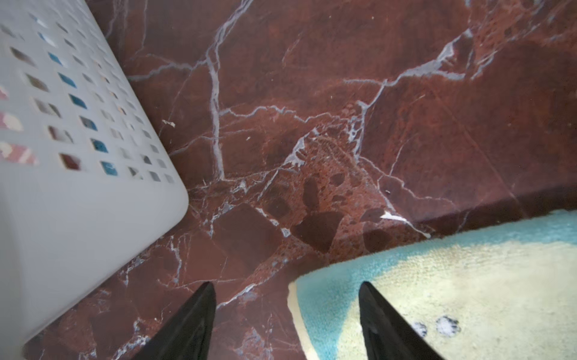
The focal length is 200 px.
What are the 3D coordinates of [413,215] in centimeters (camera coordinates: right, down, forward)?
(7.0, 1.9, 11.3)

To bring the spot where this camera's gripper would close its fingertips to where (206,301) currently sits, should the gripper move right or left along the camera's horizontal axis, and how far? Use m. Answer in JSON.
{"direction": "left", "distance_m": 0.034}

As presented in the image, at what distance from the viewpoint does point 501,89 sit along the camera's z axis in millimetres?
102

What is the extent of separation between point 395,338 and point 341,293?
44mm

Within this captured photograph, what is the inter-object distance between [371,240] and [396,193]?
2.9 centimetres

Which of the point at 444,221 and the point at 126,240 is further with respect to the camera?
the point at 444,221

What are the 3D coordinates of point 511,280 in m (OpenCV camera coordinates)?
(0.106, 0.045, 0.095)

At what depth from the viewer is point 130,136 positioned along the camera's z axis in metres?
0.11

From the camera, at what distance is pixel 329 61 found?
120 millimetres

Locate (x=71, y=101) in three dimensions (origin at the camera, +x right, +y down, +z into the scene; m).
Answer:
(-0.088, -0.030, 0.082)

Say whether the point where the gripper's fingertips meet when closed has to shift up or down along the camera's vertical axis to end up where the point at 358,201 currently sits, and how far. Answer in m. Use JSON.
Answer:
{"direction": "up", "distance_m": 0.038}

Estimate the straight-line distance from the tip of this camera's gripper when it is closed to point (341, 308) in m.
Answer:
0.03

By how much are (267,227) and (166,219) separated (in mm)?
59

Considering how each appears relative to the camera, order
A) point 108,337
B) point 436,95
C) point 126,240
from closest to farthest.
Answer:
1. point 126,240
2. point 436,95
3. point 108,337

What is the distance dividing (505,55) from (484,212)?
0.07 metres

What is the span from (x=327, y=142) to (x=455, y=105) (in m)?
0.07

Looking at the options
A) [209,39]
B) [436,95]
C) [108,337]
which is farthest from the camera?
[108,337]

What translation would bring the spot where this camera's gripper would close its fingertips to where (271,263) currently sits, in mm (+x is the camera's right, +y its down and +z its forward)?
(-10, 2, 40)

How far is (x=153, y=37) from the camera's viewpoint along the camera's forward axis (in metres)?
0.15

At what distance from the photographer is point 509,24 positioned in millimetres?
100

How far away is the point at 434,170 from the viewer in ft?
0.36

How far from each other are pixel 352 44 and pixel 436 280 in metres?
0.13

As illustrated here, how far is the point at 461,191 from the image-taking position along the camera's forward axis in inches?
4.23

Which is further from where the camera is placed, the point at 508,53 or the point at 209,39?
the point at 209,39

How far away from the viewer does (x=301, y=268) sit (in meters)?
0.13

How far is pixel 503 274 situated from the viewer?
95 mm

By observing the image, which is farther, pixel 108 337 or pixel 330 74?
pixel 108 337
